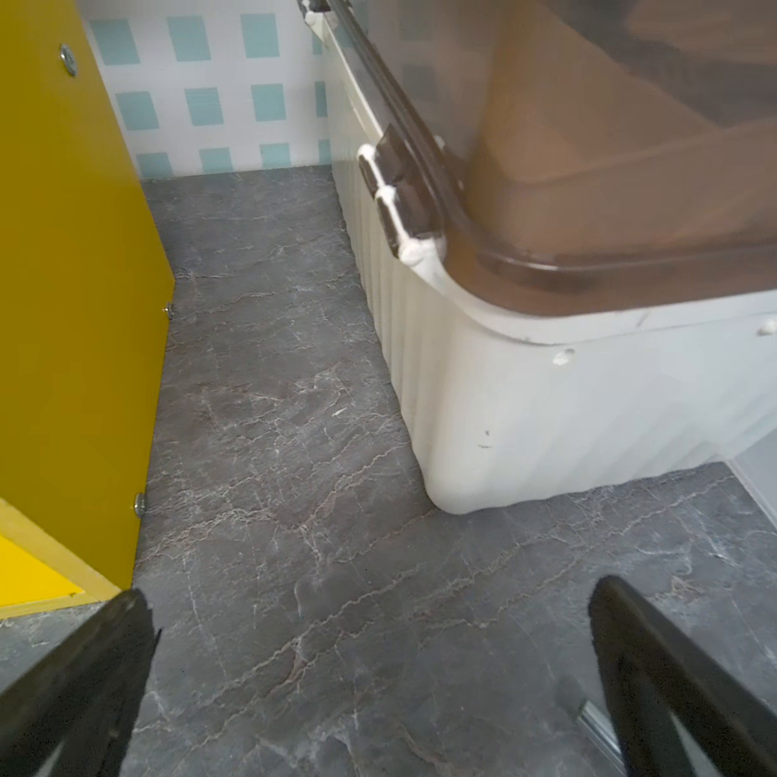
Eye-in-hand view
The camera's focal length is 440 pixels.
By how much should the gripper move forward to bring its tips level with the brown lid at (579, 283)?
Roughly 0.036 m ahead of the tips.

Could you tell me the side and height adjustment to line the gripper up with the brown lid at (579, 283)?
Approximately 0.049 m right and 0.061 m up.

